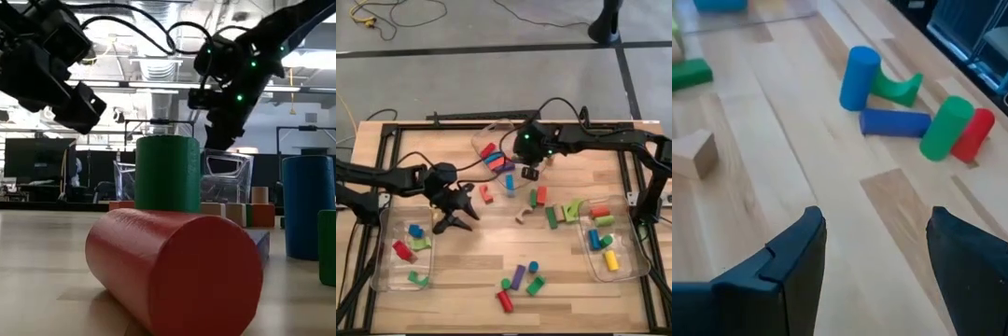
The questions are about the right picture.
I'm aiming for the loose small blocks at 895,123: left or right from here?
right
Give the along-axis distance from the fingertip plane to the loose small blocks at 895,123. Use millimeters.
207 millimeters
